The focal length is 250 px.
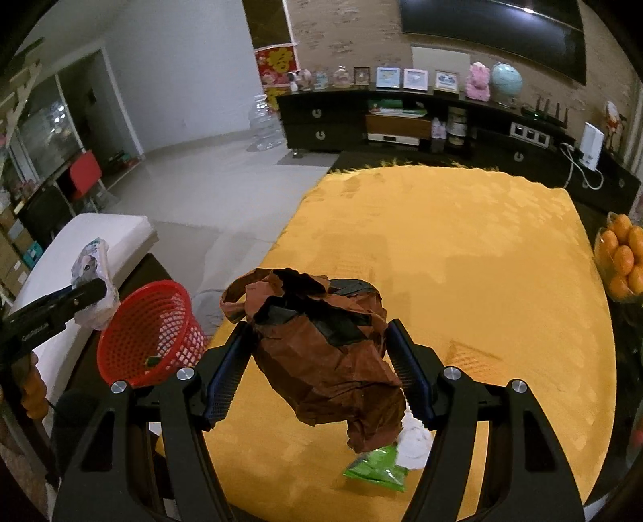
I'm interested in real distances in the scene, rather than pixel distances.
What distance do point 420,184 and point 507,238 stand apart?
20.2cm

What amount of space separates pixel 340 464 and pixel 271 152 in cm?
181.2

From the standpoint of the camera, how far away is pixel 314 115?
120.9 centimetres

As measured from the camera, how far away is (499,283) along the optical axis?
0.278 metres

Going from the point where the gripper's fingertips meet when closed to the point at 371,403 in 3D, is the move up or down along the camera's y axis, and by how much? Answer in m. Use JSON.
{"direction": "down", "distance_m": 0.018}

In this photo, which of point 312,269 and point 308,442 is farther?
point 312,269

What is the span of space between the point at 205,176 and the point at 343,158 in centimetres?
143.4

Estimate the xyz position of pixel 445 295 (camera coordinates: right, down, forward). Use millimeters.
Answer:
(158, 40, 283)

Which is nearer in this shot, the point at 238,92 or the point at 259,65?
the point at 259,65

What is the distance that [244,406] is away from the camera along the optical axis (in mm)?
227

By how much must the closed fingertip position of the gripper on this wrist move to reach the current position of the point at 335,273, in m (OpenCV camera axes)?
(0.020, -0.024, 0.203)

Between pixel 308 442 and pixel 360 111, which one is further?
pixel 360 111

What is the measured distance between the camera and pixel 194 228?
1177mm

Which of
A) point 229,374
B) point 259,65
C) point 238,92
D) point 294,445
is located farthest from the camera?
point 238,92

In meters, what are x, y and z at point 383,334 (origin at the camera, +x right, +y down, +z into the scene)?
(0.027, 0.030, 0.101)

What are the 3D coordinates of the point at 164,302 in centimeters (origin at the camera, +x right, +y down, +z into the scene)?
(-28.3, 7.0, 38.5)

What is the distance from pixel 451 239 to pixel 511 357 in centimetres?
19.9

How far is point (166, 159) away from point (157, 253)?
186.9 centimetres

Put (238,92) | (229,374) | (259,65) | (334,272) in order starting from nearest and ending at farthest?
(229,374)
(334,272)
(259,65)
(238,92)

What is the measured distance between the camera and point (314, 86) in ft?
3.841

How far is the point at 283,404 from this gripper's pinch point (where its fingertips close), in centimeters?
15.1

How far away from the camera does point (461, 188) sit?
42.8cm

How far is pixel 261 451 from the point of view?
0.630 feet

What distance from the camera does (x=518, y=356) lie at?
0.208 m

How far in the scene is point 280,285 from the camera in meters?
0.108

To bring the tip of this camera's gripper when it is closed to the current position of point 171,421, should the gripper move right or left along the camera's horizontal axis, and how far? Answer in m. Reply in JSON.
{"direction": "left", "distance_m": 0.041}

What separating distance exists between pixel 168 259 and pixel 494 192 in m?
1.289
